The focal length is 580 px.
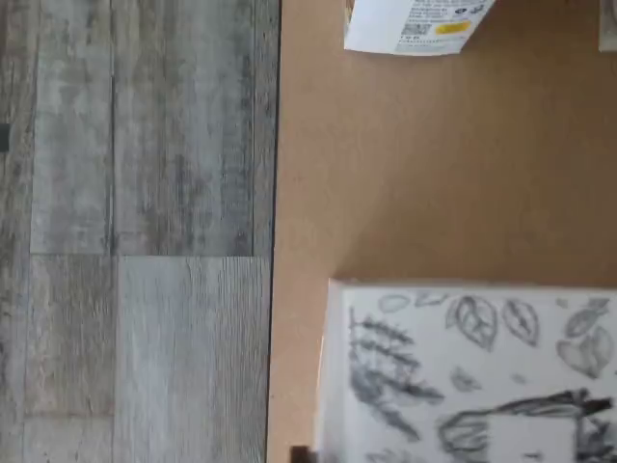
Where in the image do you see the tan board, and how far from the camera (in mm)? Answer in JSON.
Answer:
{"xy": [405, 164], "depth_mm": 287}

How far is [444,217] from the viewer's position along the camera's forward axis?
0.938 feet

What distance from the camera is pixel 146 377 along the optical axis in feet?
1.158

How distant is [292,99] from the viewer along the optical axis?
289 mm

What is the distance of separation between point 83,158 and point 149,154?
0.040 m

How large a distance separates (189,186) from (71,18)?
0.419 feet

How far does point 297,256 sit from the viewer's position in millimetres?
285

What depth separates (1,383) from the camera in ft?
1.150

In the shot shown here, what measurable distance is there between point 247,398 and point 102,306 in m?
0.104

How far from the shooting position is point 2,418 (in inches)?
13.75

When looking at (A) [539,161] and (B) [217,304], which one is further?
(B) [217,304]

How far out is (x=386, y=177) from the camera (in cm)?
28.7

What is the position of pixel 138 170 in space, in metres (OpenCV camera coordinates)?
(-0.110, -0.044, 0.360)

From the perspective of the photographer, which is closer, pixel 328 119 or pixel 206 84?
pixel 328 119

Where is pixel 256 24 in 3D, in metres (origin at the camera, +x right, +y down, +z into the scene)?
(-0.038, -0.136, 0.367)

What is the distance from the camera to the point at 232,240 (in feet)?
1.178

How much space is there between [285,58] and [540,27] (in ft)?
0.419
